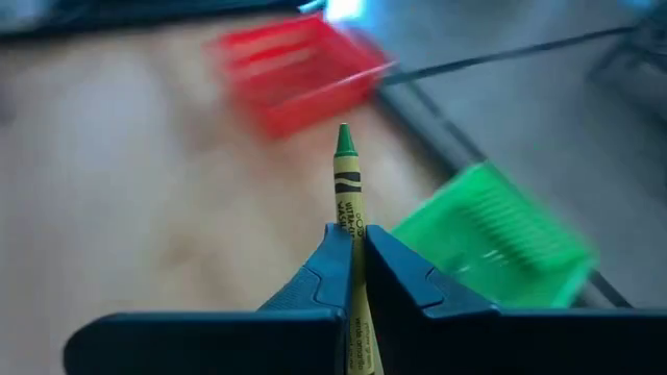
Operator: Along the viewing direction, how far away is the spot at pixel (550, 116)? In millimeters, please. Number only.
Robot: 1966
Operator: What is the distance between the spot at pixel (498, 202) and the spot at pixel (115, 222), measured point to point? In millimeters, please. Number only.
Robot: 308
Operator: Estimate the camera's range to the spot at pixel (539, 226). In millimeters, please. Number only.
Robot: 271
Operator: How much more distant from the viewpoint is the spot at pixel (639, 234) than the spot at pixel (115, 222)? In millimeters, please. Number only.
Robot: 1270
